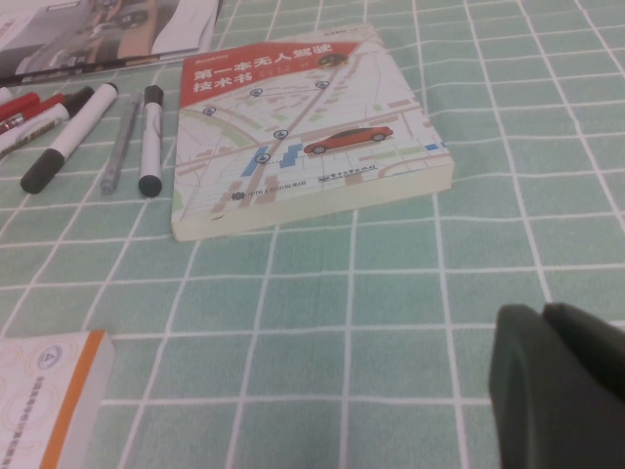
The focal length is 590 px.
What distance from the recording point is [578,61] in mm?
456

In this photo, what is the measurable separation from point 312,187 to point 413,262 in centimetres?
7.9

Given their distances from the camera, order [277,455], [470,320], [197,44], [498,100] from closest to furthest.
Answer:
1. [277,455]
2. [470,320]
3. [498,100]
4. [197,44]

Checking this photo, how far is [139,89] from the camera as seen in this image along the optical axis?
525 millimetres

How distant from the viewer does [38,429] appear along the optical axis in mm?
249

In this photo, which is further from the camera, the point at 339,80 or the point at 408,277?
the point at 339,80

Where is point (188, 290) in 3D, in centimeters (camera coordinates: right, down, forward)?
(-6.4, 2.8, 32.9)

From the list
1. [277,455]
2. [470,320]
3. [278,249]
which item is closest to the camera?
[277,455]

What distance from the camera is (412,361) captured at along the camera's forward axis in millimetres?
268

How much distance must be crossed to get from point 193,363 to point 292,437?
0.221 ft

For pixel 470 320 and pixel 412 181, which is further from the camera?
pixel 412 181

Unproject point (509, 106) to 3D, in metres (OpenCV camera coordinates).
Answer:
(0.145, -0.095, 0.420)

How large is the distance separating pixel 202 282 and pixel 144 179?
0.346ft

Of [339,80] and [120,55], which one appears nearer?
[339,80]

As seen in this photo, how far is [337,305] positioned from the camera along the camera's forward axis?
30.4cm

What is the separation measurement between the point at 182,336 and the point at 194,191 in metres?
0.108

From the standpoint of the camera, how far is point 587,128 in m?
0.390

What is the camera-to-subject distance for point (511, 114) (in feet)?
1.357

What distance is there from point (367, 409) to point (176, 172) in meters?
0.219

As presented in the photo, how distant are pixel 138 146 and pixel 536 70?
0.309 m

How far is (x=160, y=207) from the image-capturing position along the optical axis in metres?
0.392

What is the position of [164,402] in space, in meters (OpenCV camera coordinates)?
(-0.064, 0.074, 0.272)

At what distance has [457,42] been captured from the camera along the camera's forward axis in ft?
1.653
